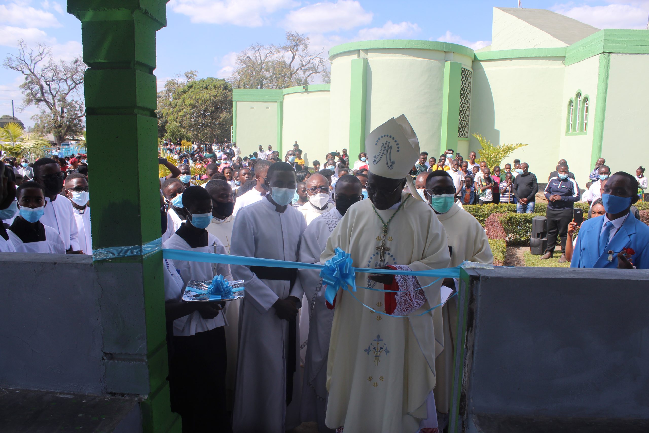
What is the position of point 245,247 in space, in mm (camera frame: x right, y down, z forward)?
(-579, 227, 3502)

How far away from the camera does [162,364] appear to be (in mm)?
2756

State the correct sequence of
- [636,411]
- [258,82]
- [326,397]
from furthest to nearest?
[258,82] > [326,397] > [636,411]

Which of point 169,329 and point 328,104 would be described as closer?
point 169,329

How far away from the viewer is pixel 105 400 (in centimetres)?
261

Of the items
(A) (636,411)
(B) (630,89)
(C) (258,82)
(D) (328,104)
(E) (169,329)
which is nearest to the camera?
(A) (636,411)

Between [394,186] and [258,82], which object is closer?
[394,186]

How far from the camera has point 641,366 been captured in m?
2.38

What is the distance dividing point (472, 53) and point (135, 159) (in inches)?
818

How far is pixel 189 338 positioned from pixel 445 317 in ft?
6.02

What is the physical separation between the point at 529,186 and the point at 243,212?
1022cm

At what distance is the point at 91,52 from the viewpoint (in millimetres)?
2453

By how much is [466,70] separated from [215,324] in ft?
65.6

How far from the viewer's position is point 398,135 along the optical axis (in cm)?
305

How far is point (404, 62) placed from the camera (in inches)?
779

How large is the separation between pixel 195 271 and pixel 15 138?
15.4 metres

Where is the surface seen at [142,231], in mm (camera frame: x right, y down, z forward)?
(-960, 81, 2533)

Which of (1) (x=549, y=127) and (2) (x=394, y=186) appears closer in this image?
(2) (x=394, y=186)

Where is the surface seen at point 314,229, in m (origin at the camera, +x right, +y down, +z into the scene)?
(-0.08, 0.11, 4.01)

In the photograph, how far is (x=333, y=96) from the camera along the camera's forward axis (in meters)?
22.0

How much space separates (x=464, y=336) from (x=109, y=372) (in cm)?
190

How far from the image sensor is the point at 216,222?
187 inches

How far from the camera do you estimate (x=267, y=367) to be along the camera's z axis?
344 cm
